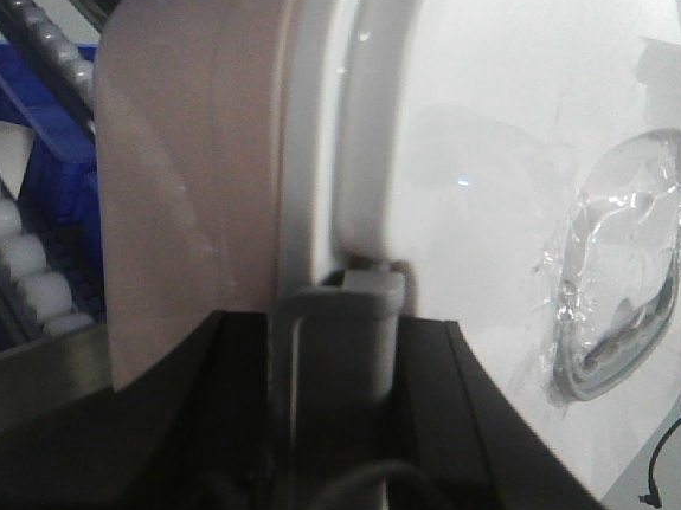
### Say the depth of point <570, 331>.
roughly 195 millimetres

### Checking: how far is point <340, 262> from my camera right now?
roughly 113 millimetres

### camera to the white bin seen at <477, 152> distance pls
roughly 124 millimetres

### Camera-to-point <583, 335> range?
roughly 203 millimetres

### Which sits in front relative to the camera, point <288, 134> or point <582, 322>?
point <288, 134>

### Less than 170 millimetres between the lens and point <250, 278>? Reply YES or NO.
YES

